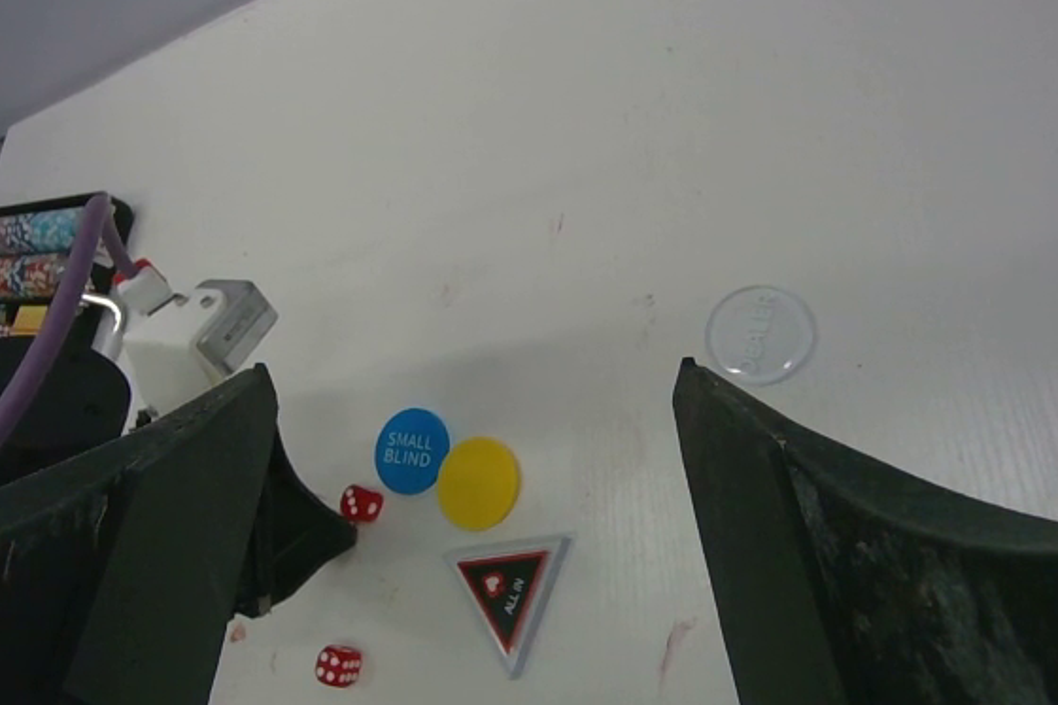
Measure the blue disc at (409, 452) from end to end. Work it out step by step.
Physical size ≈ 5.0 cm
Opposite edges: (393, 490), (428, 410)
Apparent size = √((428 - 393)² + (490 - 410)²) = 87 px
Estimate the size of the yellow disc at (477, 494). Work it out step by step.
Physical size ≈ 4.8 cm
Opposite edges: (477, 439), (477, 530)
Apparent size = 530 - 439 = 91 px
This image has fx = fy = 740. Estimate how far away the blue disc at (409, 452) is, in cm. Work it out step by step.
Distance = focal length · physical size / apparent size = 740 · 5.0 / 87 = 42.5 cm
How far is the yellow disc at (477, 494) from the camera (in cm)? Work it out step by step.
Distance = focal length · physical size / apparent size = 740 · 4.8 / 91 = 39.0 cm
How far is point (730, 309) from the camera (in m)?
0.38
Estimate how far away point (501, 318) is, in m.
0.44
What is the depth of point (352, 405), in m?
0.47
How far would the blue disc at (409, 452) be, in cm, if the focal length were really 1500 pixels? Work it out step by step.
Distance = focal length · physical size / apparent size = 1500 · 5.0 / 87 = 86.2 cm
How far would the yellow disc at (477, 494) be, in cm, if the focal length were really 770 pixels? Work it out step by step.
Distance = focal length · physical size / apparent size = 770 · 4.8 / 91 = 40.6 cm
